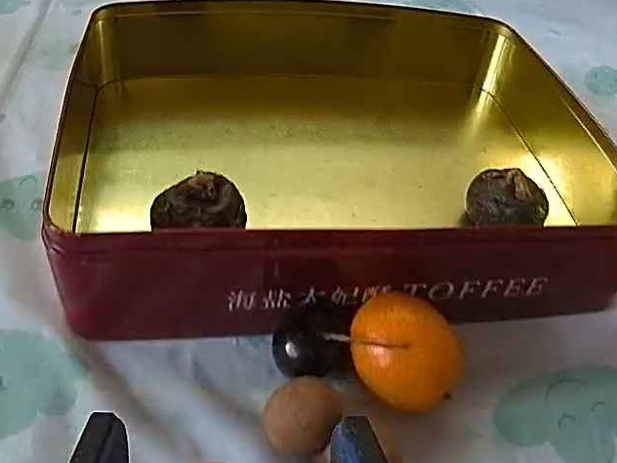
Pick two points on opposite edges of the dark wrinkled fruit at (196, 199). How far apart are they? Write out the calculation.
Physical span ≈ 3.4 cm
Opposite edges: (154, 200), (242, 199)
Span in pixels = √((242 - 154)² + (200 - 199)²) = 88 px
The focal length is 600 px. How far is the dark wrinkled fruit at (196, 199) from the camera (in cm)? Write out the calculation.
Depth = focal length × physical span / span in pixels = 600 × 3.4 / 88 = 23.2 cm
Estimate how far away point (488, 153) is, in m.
0.297
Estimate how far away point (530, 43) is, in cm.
40.0
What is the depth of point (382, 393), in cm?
18.3
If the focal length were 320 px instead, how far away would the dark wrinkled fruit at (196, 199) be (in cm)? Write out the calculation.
Depth = focal length × physical span / span in pixels = 320 × 3.4 / 88 = 12.4 cm
